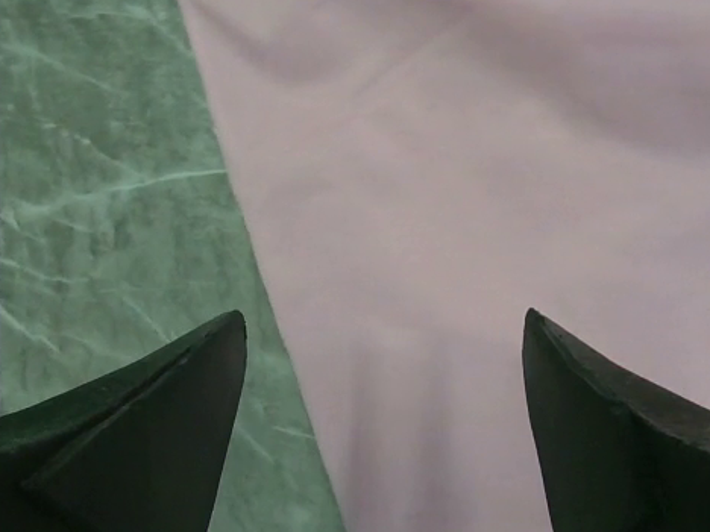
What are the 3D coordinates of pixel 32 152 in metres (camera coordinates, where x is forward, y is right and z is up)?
(0.259, -0.135, 0.048)

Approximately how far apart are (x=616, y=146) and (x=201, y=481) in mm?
206

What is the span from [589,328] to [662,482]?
19.3 centimetres

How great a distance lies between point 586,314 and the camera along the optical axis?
0.25 m

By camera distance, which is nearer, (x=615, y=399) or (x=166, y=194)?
(x=615, y=399)

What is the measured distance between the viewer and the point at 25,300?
0.865 ft

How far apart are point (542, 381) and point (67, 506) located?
0.09 metres

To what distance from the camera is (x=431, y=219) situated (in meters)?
0.25

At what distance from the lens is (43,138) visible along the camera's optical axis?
0.846 ft

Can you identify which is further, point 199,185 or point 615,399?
point 199,185

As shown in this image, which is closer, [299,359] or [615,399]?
[615,399]

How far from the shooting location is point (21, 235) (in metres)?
0.26

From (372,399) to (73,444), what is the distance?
187mm

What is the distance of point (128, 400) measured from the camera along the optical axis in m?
0.09

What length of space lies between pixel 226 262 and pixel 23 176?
0.09m

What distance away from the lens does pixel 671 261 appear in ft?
0.79

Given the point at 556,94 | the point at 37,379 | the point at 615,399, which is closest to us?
the point at 615,399

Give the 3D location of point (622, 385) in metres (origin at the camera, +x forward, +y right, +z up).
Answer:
(0.092, 0.043, -0.019)

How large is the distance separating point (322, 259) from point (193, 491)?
14.5cm

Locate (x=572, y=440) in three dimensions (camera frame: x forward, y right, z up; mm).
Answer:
(100, 37, -30)

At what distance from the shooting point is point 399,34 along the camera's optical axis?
9.57 inches

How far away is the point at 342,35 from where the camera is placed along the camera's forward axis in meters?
0.24

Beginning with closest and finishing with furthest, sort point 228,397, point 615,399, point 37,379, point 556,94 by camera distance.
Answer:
point 615,399
point 228,397
point 556,94
point 37,379
